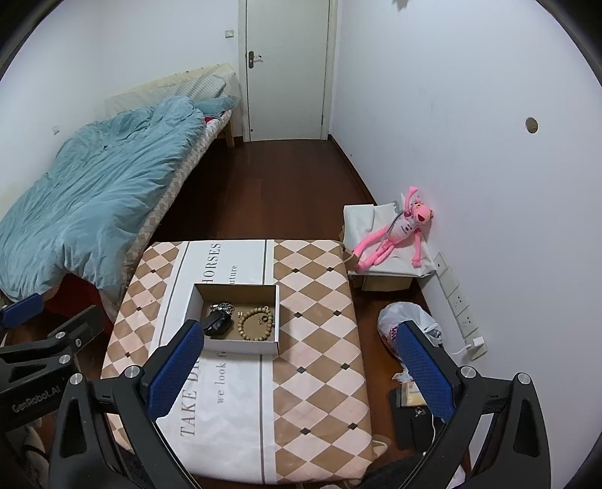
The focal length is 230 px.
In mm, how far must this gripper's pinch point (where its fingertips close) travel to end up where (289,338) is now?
341

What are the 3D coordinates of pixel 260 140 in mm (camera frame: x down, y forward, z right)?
(-1288, 2349, -429)

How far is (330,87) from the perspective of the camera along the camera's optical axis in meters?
1.926

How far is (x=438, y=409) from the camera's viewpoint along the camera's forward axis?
0.203 feet

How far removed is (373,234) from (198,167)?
172.5 centimetres

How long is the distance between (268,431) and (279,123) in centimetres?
256.6

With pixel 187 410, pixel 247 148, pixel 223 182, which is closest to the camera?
pixel 187 410

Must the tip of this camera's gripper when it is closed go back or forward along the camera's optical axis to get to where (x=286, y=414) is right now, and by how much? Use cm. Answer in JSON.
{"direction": "forward", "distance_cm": 21.0}

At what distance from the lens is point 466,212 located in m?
0.631

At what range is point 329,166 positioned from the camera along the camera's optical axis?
76.66 inches

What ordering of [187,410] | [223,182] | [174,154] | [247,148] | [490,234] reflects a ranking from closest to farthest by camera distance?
[187,410] → [490,234] → [174,154] → [223,182] → [247,148]

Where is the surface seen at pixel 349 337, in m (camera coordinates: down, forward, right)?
(0.165, 0.446, 0.102)

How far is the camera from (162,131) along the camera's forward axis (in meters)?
1.049

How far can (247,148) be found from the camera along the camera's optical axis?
7.220 feet

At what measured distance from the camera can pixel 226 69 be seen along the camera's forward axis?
1573mm

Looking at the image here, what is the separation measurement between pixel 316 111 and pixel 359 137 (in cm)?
93.4

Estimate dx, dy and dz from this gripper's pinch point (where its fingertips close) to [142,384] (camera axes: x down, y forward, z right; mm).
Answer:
(8, -71, -56)

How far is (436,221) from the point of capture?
816 mm

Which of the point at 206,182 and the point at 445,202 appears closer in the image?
the point at 445,202

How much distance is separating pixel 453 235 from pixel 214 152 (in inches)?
89.78

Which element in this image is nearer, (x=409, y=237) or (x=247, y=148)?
(x=409, y=237)

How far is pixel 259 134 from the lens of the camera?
7.479ft

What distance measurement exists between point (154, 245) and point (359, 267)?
0.718 m

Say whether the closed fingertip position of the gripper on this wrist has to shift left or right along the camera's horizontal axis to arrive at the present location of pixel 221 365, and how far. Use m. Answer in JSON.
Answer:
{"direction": "left", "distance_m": 0.152}

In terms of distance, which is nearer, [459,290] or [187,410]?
[187,410]

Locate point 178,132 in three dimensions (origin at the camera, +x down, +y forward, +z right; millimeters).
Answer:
(-658, 989, -644)

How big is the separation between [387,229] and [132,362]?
0.997 meters
